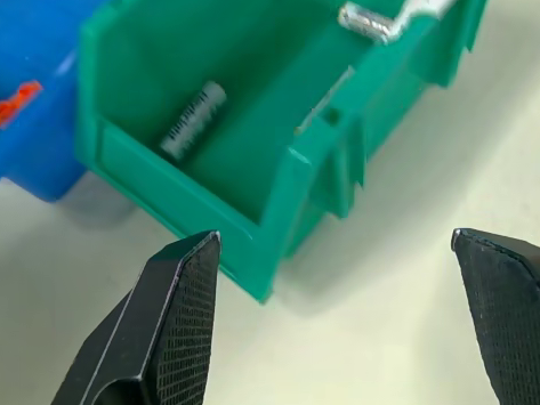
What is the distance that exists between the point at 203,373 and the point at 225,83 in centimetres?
20.9

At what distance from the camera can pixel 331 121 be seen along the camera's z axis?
0.532ft

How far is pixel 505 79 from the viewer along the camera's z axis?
24.1 cm

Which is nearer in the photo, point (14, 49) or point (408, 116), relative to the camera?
point (408, 116)

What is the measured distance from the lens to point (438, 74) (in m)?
0.237

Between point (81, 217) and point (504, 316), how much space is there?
0.212 meters

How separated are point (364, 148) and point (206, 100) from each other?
0.102 meters

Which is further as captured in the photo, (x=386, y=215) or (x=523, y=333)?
(x=386, y=215)

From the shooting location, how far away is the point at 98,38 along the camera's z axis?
0.195 metres

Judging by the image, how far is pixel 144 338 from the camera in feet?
0.208

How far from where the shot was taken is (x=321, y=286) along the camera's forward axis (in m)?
0.204

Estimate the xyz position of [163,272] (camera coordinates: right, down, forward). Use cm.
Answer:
(-1.8, 1.2, 7.6)

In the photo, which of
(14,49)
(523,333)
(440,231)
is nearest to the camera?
(523,333)

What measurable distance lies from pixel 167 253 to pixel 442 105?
0.652ft

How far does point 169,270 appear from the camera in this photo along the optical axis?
0.076 meters

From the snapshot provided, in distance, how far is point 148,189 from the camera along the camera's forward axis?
0.208 m

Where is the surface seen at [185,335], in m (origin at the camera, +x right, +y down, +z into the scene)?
(-0.014, 0.022, 0.073)

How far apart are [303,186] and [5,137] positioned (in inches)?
5.59

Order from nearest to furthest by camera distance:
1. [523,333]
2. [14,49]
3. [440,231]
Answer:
[523,333], [440,231], [14,49]

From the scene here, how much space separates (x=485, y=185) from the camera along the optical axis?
0.709 feet

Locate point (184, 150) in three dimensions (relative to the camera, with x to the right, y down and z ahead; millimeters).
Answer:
(-46, -28, 243)

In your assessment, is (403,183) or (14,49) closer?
(403,183)

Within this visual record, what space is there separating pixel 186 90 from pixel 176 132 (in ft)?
0.088
